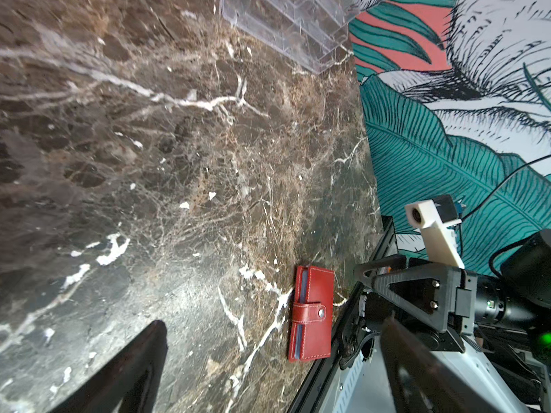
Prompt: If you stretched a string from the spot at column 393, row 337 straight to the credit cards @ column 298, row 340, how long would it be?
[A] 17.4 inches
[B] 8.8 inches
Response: B

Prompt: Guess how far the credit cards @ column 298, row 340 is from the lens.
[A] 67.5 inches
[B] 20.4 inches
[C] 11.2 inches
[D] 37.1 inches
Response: C

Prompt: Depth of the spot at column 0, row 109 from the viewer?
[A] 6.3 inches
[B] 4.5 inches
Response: B

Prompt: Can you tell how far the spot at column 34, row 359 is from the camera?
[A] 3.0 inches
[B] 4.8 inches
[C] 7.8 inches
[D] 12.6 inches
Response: B

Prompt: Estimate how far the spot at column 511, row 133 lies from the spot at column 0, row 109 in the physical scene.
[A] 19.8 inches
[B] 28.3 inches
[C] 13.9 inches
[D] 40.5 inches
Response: B

